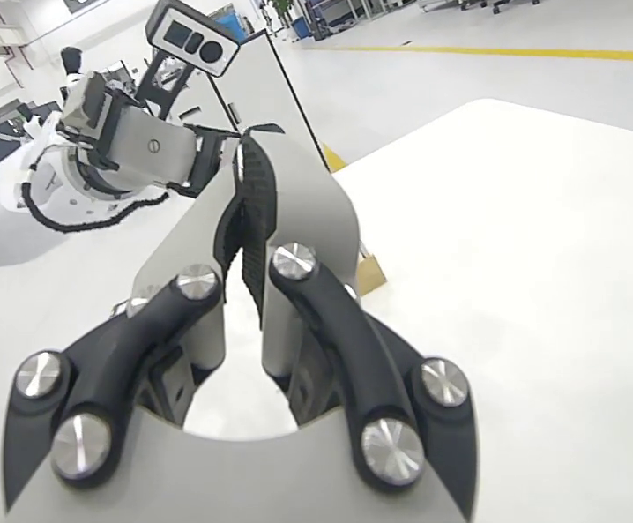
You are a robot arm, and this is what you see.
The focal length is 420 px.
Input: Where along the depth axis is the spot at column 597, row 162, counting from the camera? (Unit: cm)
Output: From the viewpoint of this photo, the spot at column 597, row 162 is 44.2 centimeters away.
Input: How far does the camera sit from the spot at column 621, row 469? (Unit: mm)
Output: Looking through the camera, the spot at column 621, row 469 is about 246 millimeters away.
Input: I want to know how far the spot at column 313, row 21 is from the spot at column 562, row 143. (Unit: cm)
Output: The straight-line distance between the spot at column 313, row 21 and the spot at column 562, row 143 is 614.5 centimeters.
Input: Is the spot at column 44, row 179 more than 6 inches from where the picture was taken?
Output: yes
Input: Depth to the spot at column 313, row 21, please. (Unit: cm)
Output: Measured from the camera, the spot at column 313, row 21 is 567.2 centimeters away.
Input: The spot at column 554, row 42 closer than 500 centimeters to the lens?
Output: yes
